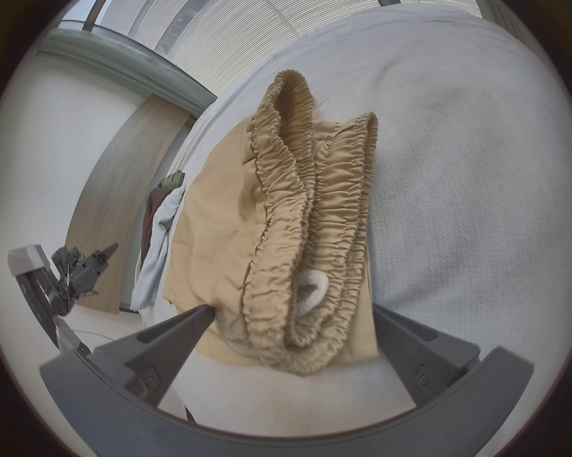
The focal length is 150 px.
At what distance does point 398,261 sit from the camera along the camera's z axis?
0.214ft

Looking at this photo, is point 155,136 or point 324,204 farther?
point 155,136

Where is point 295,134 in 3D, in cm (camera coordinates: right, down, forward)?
(0.6, -5.7, 8.4)

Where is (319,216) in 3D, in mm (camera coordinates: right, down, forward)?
(18, -7, 79)

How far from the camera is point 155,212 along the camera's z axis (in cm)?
39.4

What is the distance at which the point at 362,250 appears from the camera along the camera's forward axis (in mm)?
74

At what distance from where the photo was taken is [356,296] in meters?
0.067

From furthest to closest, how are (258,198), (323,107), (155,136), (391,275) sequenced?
1. (155,136)
2. (323,107)
3. (258,198)
4. (391,275)

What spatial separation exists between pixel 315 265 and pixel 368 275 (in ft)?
0.093

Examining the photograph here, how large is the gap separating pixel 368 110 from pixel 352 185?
8.6 centimetres

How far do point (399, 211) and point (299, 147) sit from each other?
66 mm

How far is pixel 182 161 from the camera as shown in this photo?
23.76 inches

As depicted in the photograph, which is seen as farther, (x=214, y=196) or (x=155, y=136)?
(x=155, y=136)

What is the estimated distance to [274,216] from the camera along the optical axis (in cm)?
8.2

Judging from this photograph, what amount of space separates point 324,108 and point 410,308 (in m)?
0.180

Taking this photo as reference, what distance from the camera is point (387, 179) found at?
7.9 cm

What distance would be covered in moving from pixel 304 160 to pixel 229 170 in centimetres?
10.5

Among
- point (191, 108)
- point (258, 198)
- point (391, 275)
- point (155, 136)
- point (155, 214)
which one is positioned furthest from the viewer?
point (191, 108)

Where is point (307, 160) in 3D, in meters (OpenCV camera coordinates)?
(0.013, -0.039, 0.084)

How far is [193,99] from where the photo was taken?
0.855 meters

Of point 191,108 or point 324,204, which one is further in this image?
point 191,108

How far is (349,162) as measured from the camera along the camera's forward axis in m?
0.073

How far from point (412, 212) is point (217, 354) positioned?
0.188 meters
